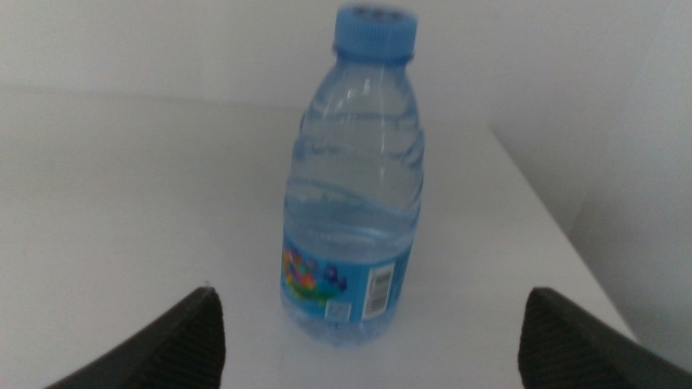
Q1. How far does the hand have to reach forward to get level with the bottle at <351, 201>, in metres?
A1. 0.099m

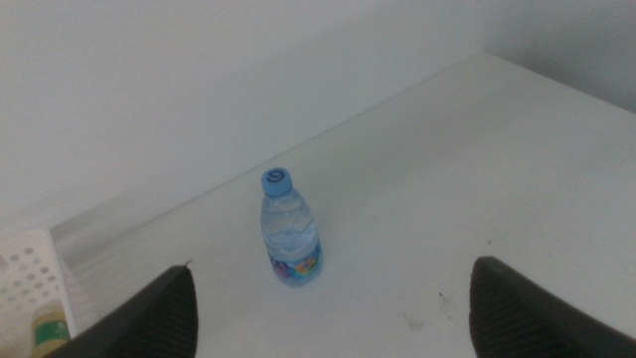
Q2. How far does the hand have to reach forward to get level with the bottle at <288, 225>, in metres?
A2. 0.339m

